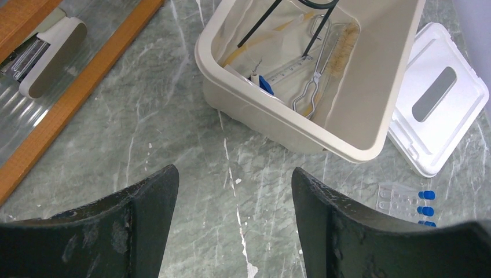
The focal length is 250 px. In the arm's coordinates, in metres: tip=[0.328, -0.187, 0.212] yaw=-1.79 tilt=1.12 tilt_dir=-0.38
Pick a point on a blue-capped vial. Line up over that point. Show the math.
Blue-capped vial: pixel (427, 194)
Going straight down, the gripper lands at: (193, 182)
Offset right in the image: about 0.316 m
Offset up in the image: about -0.013 m
Image right, in the arm's axes = (cos(yaw), sin(yaw)) = (cos(-1.79), sin(-1.79)) = (-0.217, -0.976)
Image up, in the arm's axes = (-sin(yaw), cos(yaw)) = (0.976, -0.217)
Move = offset right * image right + offset up * image up = 0.316 * (-0.217, -0.976) + (-0.013) * (0.976, -0.217) = (-0.081, -0.306) m
Goal = tip + move = (0.328, -0.187) + (-0.081, -0.306) = (0.247, -0.493) m
Length of the move = sqrt((-0.081)^2 + (-0.306)^2) = 0.317 m
Lined up before the move (within 0.02 m)? 0.317 >= 0.02, so no
